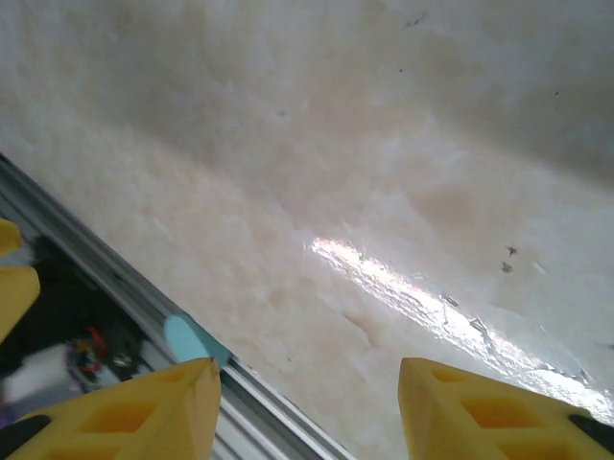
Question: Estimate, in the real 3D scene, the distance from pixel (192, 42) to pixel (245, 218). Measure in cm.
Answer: 12.0 centimetres

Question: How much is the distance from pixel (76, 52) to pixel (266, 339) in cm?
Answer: 29.4 centimetres

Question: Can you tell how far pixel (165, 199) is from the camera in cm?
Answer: 29.1 centimetres

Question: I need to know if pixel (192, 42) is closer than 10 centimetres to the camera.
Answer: No

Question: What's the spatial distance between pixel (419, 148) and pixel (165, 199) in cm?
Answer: 19.9 centimetres

